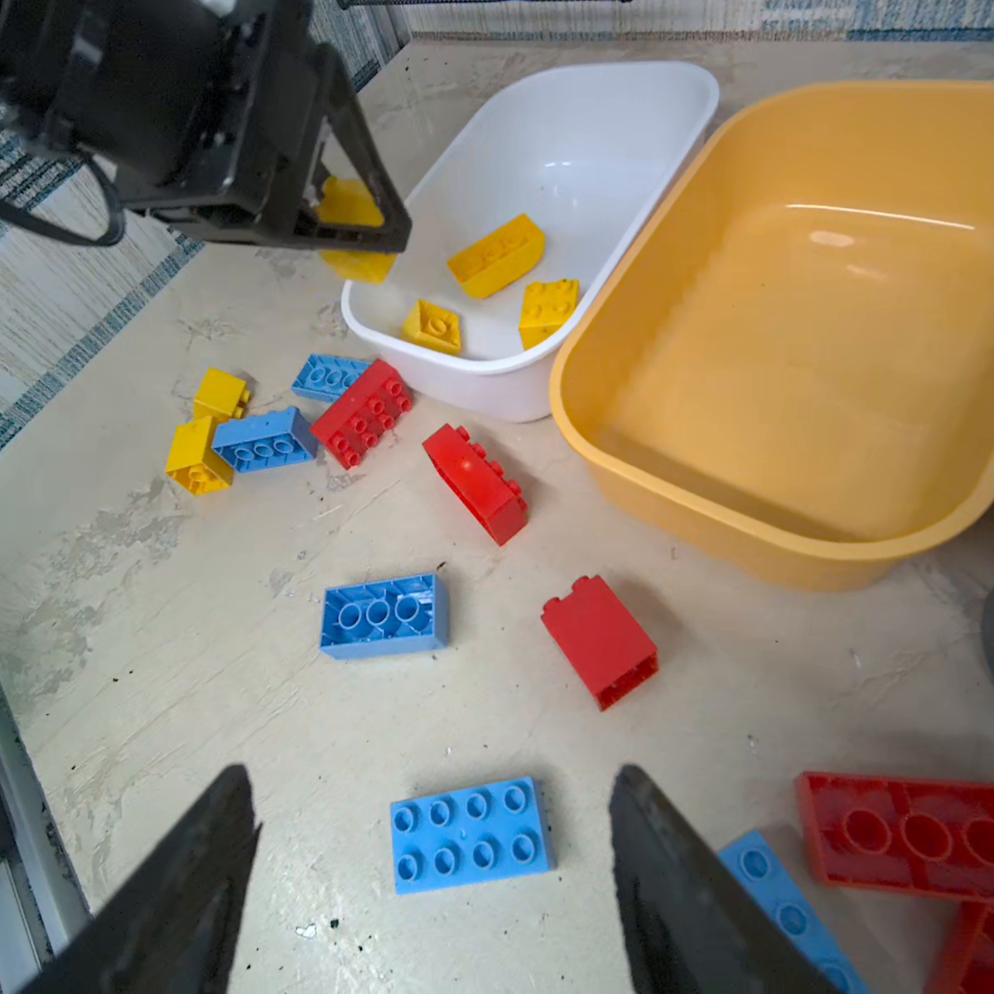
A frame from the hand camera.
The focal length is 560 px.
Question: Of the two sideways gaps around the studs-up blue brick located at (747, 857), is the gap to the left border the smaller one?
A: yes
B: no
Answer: B: no

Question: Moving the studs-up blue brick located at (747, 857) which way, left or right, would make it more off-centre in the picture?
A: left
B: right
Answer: B: right

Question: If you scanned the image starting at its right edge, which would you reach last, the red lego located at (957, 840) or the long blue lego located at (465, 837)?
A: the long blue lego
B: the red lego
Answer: A: the long blue lego

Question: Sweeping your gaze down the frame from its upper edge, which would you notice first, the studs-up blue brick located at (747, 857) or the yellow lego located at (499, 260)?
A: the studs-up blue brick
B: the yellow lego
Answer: B: the yellow lego

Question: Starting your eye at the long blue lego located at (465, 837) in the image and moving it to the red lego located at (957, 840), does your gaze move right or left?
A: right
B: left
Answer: A: right

